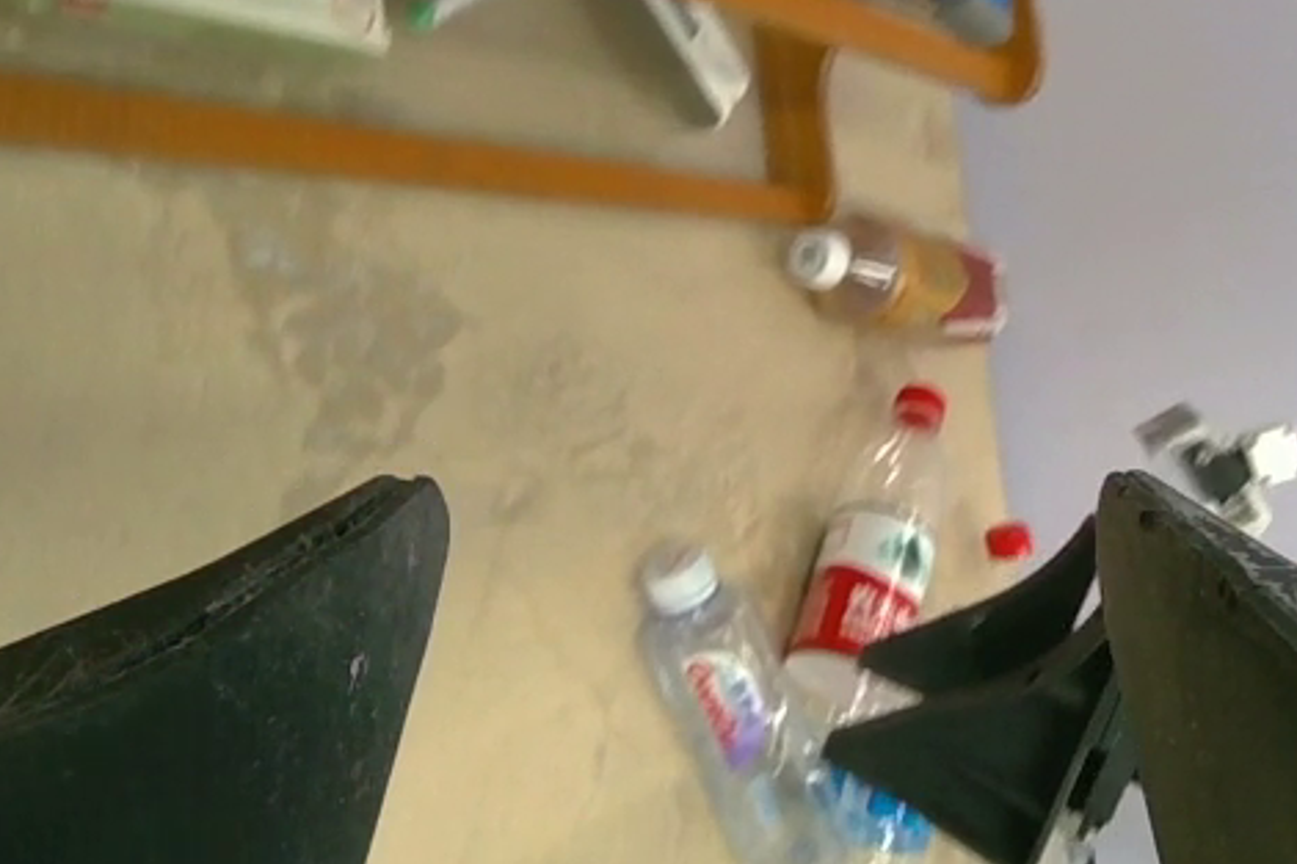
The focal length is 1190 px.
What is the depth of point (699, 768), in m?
0.58
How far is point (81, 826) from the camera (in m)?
0.07
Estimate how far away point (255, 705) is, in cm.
9.8
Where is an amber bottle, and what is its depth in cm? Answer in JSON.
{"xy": [898, 269], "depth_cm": 69.3}
